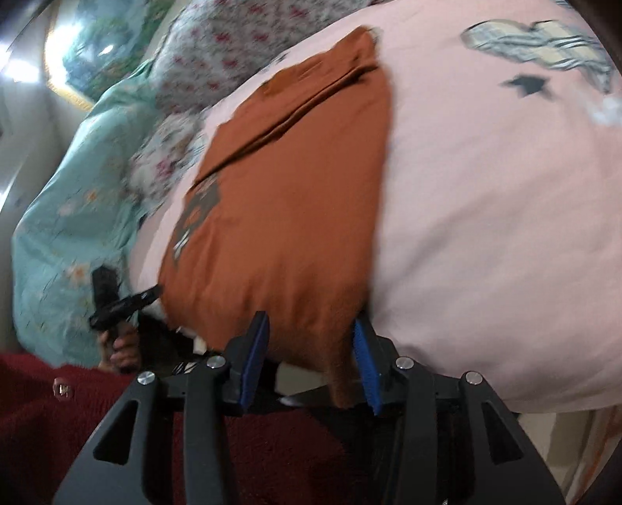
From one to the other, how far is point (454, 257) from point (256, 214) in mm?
194

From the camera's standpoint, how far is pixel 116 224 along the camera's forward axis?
0.677m

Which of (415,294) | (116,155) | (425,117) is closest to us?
(415,294)

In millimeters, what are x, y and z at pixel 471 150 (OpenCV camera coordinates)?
(92, -59, 107)

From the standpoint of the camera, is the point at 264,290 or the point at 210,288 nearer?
the point at 264,290

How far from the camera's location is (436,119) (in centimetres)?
13.2

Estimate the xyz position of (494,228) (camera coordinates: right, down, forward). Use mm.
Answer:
(84, -11, 87)

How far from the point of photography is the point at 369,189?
0.462 feet

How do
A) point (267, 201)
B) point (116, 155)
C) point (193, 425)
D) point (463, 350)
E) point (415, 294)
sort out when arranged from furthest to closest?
point (116, 155) > point (267, 201) > point (415, 294) > point (463, 350) > point (193, 425)

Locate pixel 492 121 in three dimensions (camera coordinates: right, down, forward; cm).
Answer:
(11.1, -8.1, 9.9)

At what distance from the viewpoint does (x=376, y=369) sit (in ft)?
0.255

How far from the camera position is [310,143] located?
0.755ft

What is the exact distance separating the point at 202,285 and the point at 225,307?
0.086 metres

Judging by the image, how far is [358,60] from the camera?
0.260 metres

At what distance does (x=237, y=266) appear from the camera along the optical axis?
0.221 metres

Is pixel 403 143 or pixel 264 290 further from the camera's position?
pixel 264 290

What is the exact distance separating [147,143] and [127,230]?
36.1cm

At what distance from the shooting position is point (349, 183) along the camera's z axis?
0.511 ft

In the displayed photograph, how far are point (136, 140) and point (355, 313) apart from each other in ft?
3.453

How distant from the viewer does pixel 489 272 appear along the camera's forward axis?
0.276ft

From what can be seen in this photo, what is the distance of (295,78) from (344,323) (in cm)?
44.5

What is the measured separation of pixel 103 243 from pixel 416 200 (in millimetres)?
935

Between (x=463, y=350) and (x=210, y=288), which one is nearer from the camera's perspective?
(x=463, y=350)
